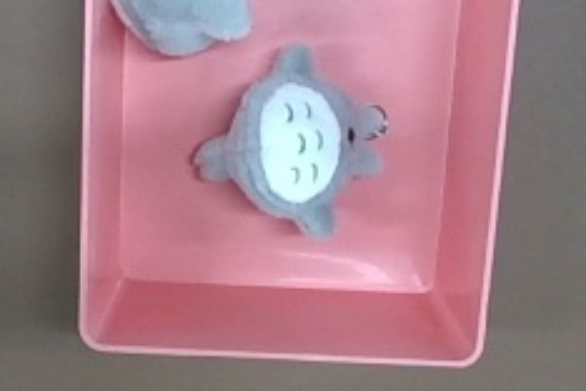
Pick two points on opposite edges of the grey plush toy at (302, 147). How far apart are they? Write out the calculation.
Physical span ≈ 8.7 cm
Opposite edges: (255, 202), (346, 96)
Span in pixels = √((346 - 255)² + (202 - 96)²) = 140 px
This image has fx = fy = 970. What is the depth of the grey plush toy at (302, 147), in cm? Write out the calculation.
Depth = focal length × physical span / span in pixels = 970 × 8.7 / 140 = 60.3 cm
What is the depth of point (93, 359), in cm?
68.4
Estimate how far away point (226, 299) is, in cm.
64.9
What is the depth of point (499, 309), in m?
0.675
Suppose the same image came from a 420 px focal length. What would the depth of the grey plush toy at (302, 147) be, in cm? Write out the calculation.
Depth = focal length × physical span / span in pixels = 420 × 8.7 / 140 = 26.1 cm
